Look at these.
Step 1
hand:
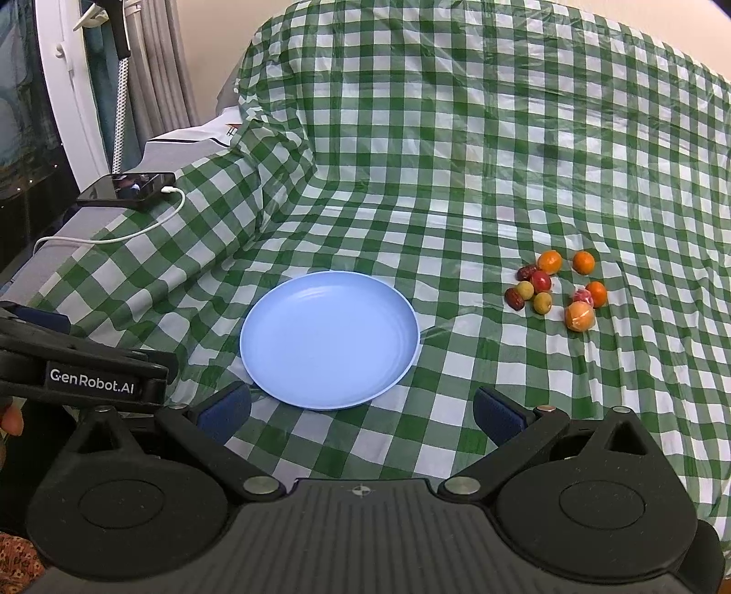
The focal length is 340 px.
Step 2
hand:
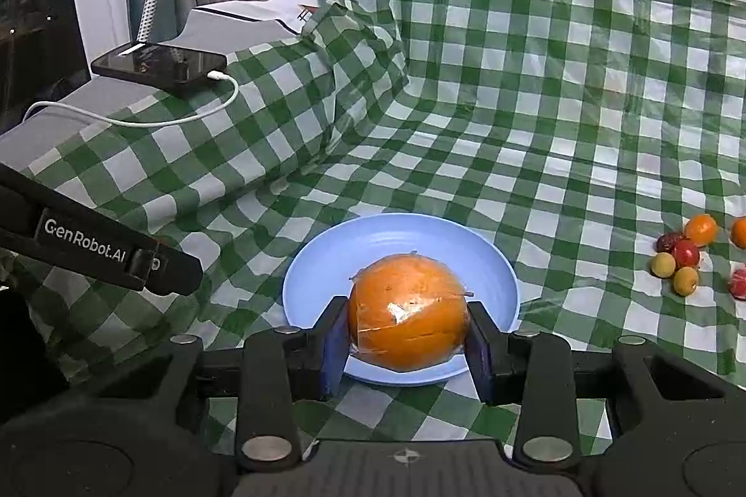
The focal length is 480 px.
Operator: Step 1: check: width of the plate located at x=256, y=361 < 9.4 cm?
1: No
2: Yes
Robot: 1
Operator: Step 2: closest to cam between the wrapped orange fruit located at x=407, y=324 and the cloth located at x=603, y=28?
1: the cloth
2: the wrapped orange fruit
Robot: 2
